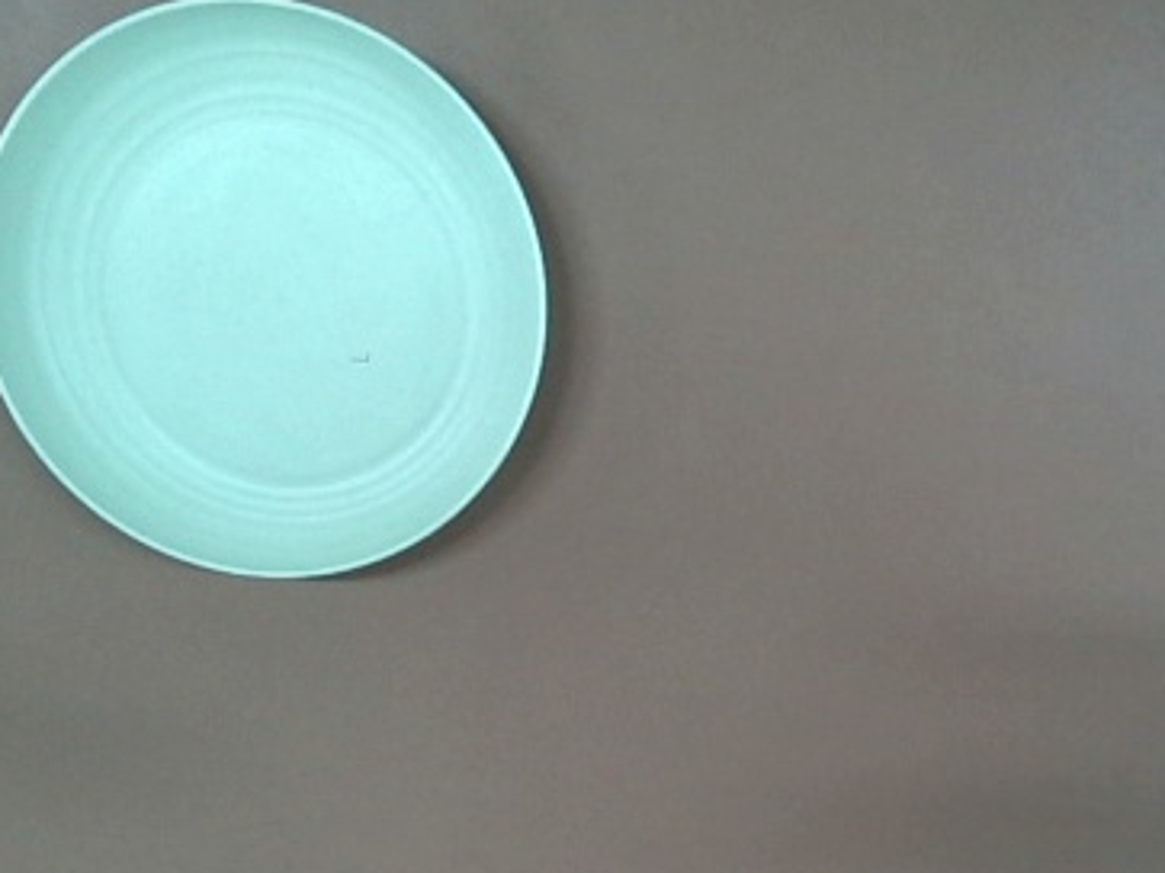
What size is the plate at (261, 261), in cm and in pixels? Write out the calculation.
True span ≈ 22.6 cm
Edge pixels: (47, 74), (471, 499)
Span in pixels = sqrt((471 - 47)^2 + (499 - 74)^2) = 600 px
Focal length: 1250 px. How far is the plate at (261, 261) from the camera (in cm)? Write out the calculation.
Distance from the camera = focal length * true span / span in pixels = 1250 * 22.6 / 600 = 47.1 cm
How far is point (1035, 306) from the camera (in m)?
0.53
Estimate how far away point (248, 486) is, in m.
0.53
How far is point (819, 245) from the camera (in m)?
0.52
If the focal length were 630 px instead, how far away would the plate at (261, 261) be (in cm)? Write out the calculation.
Distance from the camera = focal length * true span / span in pixels = 630 * 22.6 / 600 = 23.7 cm
